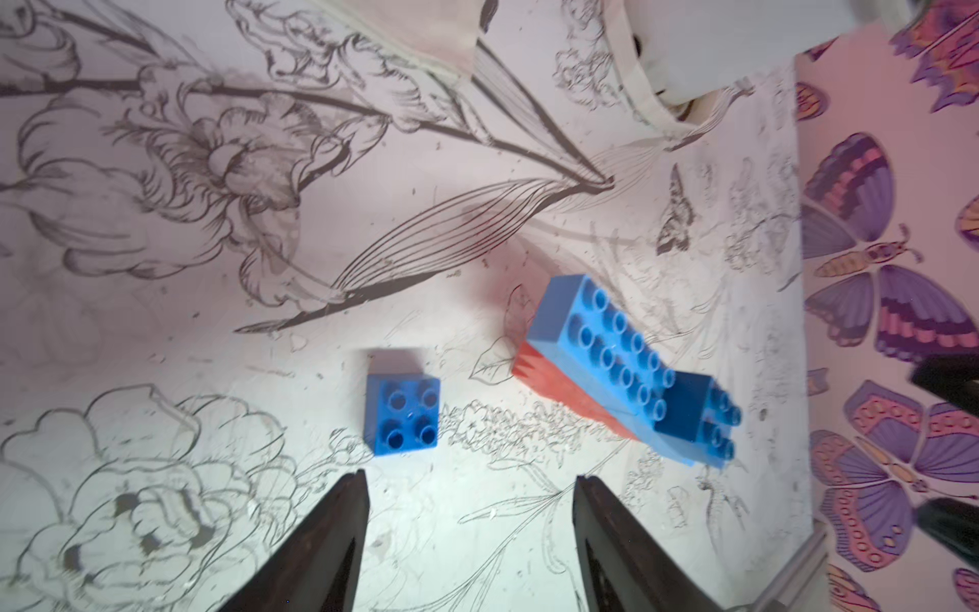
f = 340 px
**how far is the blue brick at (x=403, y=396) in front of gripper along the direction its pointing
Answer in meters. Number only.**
0.060

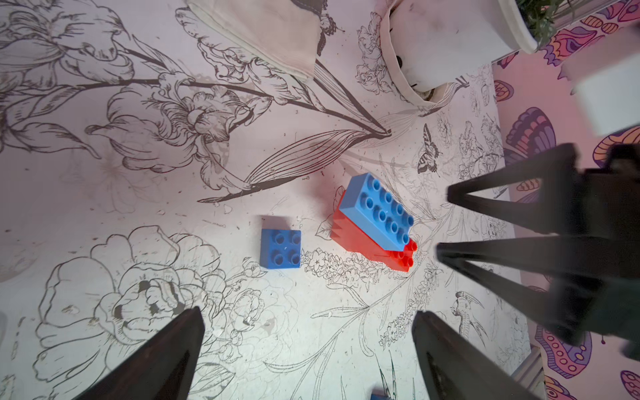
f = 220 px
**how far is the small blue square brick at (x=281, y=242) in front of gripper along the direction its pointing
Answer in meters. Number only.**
0.093

